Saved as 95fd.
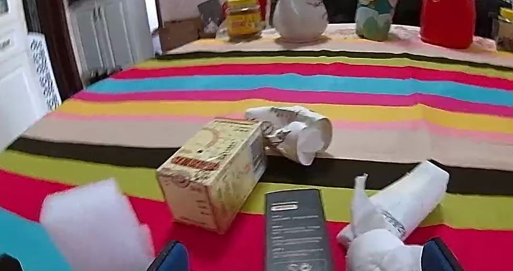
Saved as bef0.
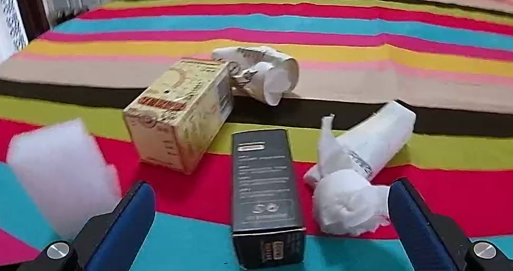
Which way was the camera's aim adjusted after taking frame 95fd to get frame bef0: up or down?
down
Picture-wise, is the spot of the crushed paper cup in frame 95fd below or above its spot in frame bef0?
below
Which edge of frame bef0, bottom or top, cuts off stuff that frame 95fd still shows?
top
